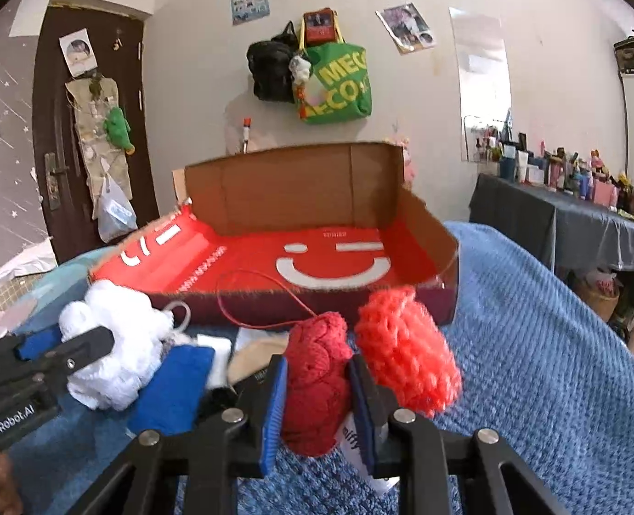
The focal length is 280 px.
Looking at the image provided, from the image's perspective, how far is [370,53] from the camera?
1.073 meters

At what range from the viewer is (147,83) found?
124.2cm

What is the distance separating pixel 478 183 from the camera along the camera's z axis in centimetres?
120.7

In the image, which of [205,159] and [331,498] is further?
[205,159]

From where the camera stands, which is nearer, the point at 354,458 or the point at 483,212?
the point at 354,458

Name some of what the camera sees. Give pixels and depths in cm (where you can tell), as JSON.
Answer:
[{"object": "blue cloth", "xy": [173, 386], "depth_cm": 14.8}, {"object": "red yarn ball", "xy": [315, 372], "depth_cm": 10.9}, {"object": "orange-red mesh puff", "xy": [408, 345]}, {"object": "shallow cardboard box", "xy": [306, 188], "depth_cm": 43.1}]

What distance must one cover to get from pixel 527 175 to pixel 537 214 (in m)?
0.522

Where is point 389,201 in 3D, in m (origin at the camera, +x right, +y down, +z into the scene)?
(0.113, -0.089, 0.424)

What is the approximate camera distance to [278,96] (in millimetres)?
1120

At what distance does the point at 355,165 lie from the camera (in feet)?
1.341

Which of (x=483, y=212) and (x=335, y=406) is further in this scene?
(x=483, y=212)

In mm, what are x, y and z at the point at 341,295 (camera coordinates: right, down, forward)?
(17, 27, 197)

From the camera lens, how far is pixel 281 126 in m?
1.286

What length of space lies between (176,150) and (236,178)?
1.287 metres

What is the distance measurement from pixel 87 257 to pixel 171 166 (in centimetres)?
110.3

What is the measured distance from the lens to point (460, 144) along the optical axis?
3.863ft

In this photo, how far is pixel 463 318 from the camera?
21.6 cm

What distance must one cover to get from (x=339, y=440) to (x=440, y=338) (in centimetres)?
7.3
